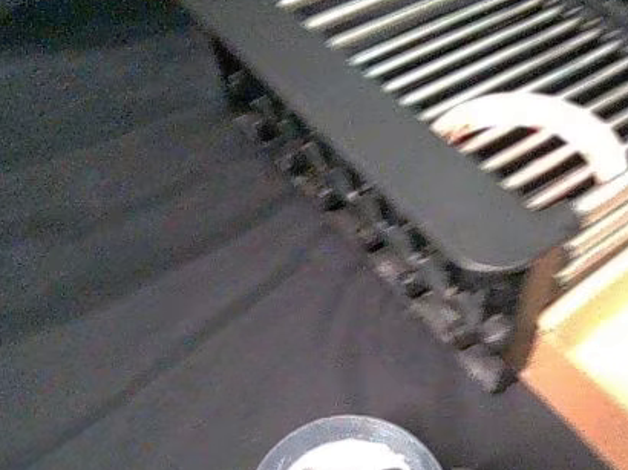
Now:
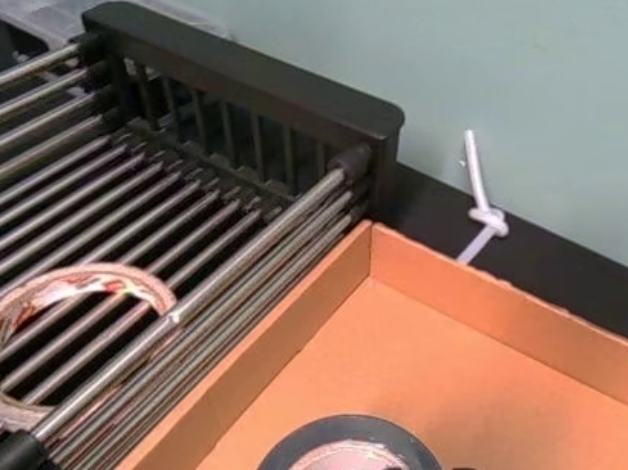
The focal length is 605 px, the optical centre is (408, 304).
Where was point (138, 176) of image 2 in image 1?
[551, 30]
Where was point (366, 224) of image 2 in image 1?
out of view
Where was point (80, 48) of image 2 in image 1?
out of view
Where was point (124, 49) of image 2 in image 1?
out of view
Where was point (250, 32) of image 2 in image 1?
out of view
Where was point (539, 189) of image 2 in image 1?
out of view
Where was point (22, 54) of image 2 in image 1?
out of view
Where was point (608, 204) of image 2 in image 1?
out of view
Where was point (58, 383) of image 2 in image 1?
hidden
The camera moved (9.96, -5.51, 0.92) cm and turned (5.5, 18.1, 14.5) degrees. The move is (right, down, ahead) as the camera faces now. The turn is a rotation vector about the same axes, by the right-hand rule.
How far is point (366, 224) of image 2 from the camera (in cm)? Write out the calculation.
Same point in image 1: out of view, so can't triangulate
Depth ≈ 31.6 cm
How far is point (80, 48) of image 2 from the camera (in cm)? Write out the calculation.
Same point in image 1: out of view, so can't triangulate
Depth ≈ 35.3 cm
